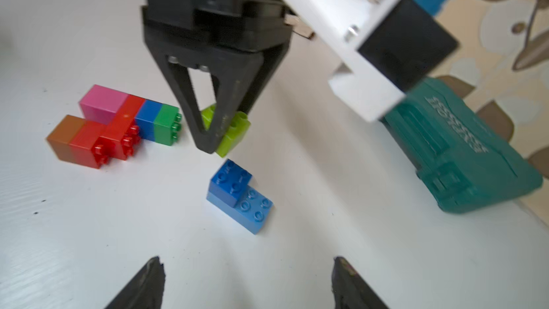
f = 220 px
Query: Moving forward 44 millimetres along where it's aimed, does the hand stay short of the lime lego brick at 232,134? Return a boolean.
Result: true
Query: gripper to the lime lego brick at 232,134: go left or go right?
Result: left
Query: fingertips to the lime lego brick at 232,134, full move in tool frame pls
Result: 12 millimetres to the left, 20 millimetres up, 93 millimetres forward
